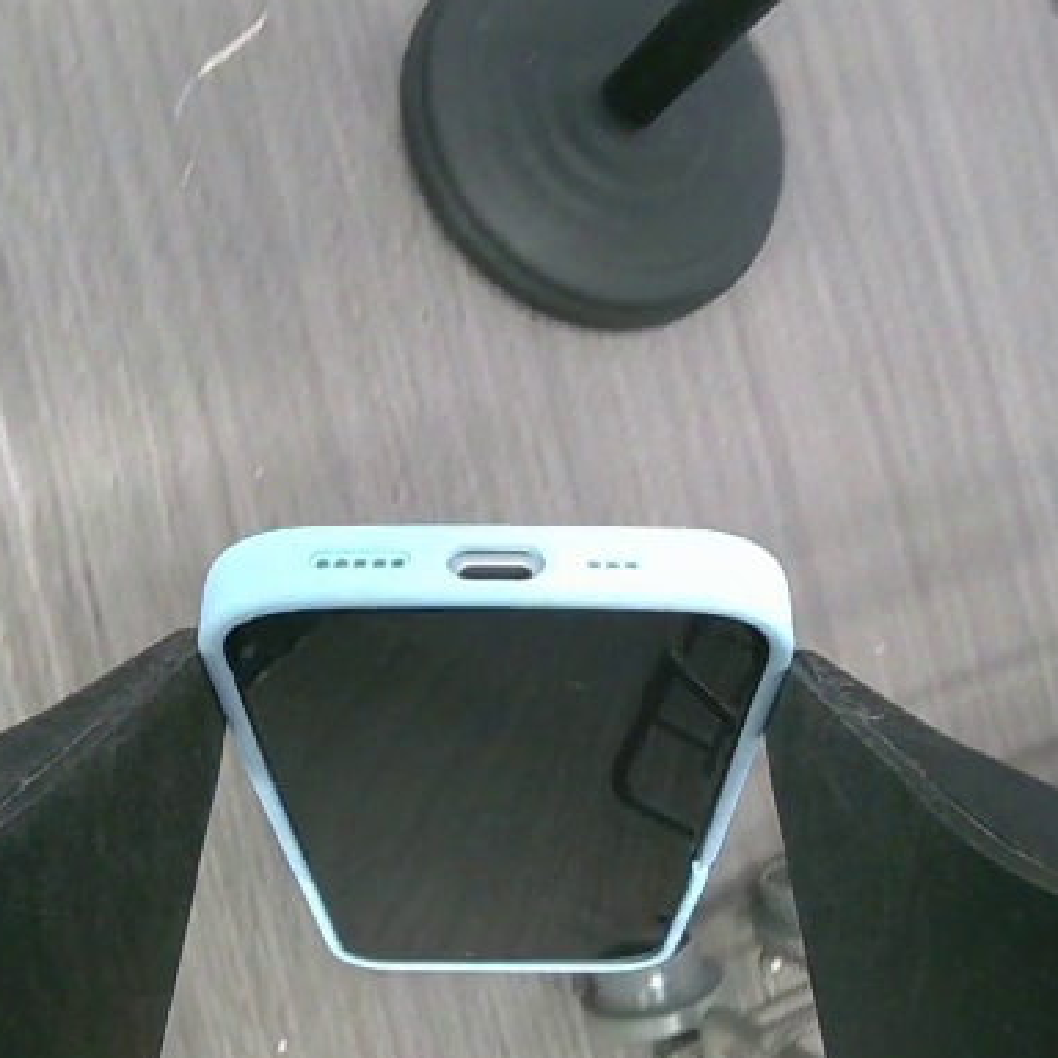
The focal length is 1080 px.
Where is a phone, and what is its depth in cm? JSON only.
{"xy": [497, 742], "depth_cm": 14.7}
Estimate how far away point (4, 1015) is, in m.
0.085
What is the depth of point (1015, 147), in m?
0.365
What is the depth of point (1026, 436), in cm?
35.3
